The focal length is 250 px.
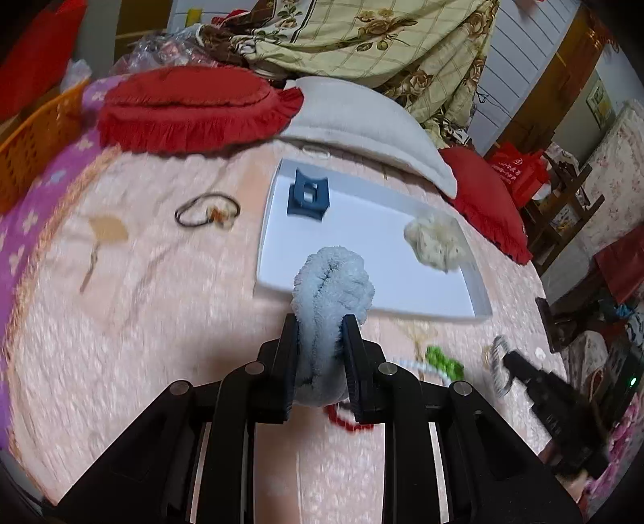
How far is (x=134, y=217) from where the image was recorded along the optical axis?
0.230m

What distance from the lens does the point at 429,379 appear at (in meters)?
0.247

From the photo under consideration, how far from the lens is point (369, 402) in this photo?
64mm

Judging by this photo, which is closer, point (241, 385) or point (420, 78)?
point (241, 385)

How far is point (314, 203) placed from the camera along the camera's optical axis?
30.3cm

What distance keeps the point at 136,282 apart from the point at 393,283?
0.969 ft

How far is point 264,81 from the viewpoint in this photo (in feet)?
1.217

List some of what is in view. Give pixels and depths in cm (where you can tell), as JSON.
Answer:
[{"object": "pink bedspread", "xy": [141, 323], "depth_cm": 17.8}, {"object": "fan-shaped hairpin", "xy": [107, 234], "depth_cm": 20.5}, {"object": "dark blue ring box", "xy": [309, 196]}, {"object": "charm", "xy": [207, 212], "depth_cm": 25.9}, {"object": "white tray", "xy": [362, 226], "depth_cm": 34.8}, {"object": "cream scrunchie", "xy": [437, 242], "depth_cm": 34.4}]

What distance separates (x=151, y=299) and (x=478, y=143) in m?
1.533

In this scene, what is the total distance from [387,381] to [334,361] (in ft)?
0.139

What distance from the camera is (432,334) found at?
0.931 feet

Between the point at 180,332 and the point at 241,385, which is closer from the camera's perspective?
the point at 241,385

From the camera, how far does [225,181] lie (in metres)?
0.294

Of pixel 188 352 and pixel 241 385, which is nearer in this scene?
pixel 241 385

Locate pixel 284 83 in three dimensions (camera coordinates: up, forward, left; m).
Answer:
(0.600, 0.663, 0.114)

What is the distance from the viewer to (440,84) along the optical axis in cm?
72.0

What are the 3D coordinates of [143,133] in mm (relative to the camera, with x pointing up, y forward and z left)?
(197, 266, 265)

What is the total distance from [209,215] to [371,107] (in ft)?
1.251
